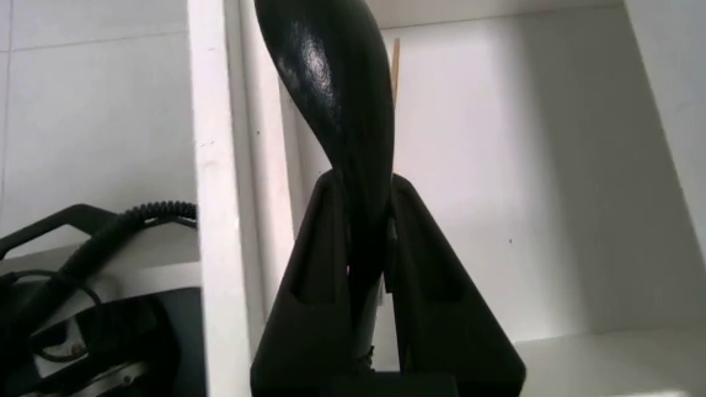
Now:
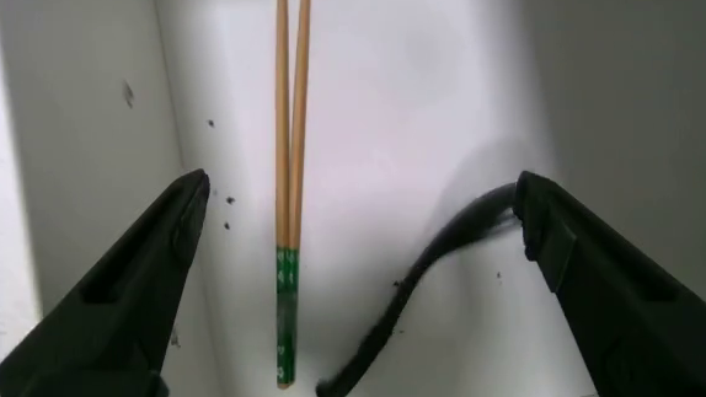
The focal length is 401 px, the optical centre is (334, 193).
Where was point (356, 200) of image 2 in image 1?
[417, 179]
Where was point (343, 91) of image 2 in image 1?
[412, 108]
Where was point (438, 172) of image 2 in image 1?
[475, 163]
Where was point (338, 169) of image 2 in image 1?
[406, 158]
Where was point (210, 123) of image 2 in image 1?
hidden
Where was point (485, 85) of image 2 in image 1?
[509, 107]
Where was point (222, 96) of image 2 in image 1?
hidden
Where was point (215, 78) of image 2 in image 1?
hidden
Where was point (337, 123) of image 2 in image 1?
[407, 128]
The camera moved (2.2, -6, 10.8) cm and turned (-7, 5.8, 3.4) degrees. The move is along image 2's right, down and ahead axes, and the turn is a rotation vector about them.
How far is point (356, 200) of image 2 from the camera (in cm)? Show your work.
Same point in image 1: (417, 179)
Lens distortion: small
With the camera's turn undone = (417, 179) rotated by (7, -5.8, -3.4) degrees = (374, 126)
Shift in y = 126 - 200 = -74 px
Pixels from centre = 126 - 193 = -67 px
Depth = (focal length * move down - pixels from centre * move ahead) / shift = (401 * (-6) - (-67) * 10.8) / (-74) = (-2406 - (-723.6)) / (-74) = -1682.4 / (-74) = 22.7 cm
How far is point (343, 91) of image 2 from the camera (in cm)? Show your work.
Same point in image 1: (412, 108)
Lens distortion: small
With the camera's turn undone = (412, 108) rotated by (7, -5.8, -3.4) degrees = (366, 53)
Shift in y = 53 - 91 = -38 px
Pixels from centre = 53 - 193 = -140 px
Depth = (focal length * move down - pixels from centre * move ahead) / shift = (401 * (-6) - (-140) * 10.8) / (-38) = (-2406 - (-1512)) / (-38) = -894 / (-38) = 23.5 cm
